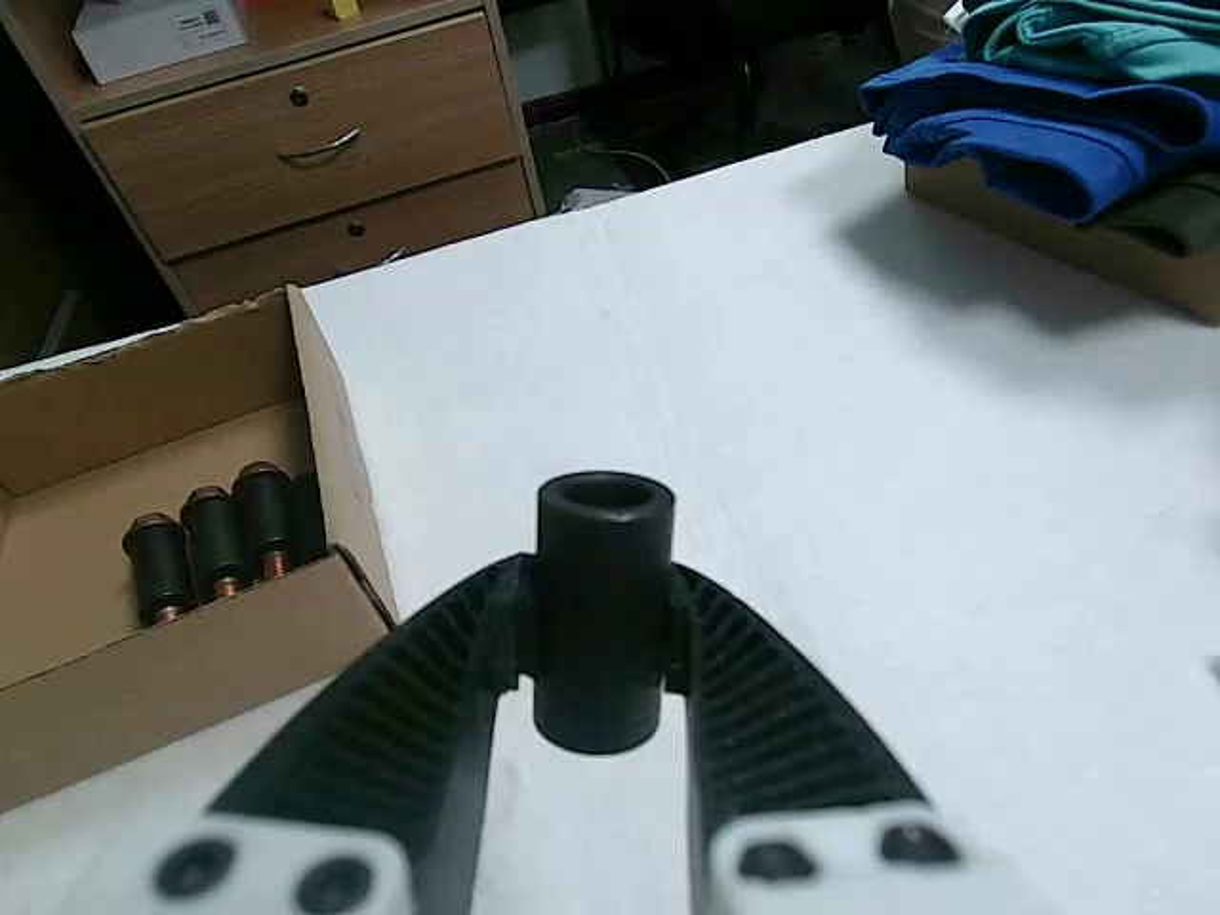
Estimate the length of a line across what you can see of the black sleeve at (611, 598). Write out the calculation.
Physical size ≈ 4.4 cm
Opposite edges: (607, 754), (615, 474)
Size in the image = √((615 − 607)² + (754 − 474)²) = 280 px
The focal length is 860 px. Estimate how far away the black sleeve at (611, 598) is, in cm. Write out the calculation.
Depth = focal length × physical size ÷ size in the image = 860 × 4.4 ÷ 280 = 13.5 cm
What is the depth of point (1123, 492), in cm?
26.5
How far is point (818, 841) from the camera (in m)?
0.078
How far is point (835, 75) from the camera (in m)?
1.605
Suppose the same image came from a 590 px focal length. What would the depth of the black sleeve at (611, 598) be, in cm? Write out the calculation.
Depth = focal length × physical size ÷ size in the image = 590 × 4.4 ÷ 280 = 9.3 cm
